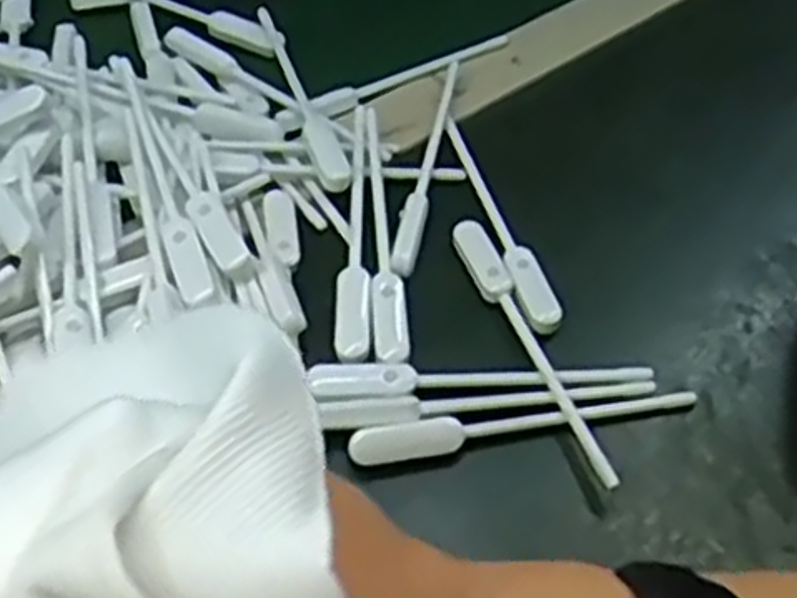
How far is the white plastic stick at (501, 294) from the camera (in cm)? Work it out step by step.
Edges: (461, 223), (608, 490)
Physical span ≈ 12.8 cm
Apparent span = √((608 - 461)² + (490 - 223)²) = 305 px
Focal length ≈ 1050 px
Distance = focal length · physical span / apparent span = 1050 · 12.8 / 305 = 44.1 cm
